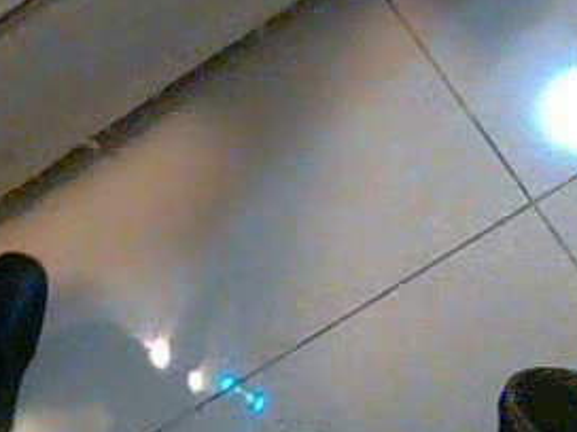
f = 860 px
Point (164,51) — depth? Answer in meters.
0.664 meters.
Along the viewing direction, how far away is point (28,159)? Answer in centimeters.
The camera is 68.1 centimeters from point (28,159).
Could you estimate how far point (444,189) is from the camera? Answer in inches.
The depth is 29.6 inches.
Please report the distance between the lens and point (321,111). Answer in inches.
29.9 inches or so.
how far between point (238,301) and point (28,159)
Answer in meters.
Estimated: 0.213 meters.
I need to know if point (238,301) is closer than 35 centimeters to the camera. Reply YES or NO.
NO
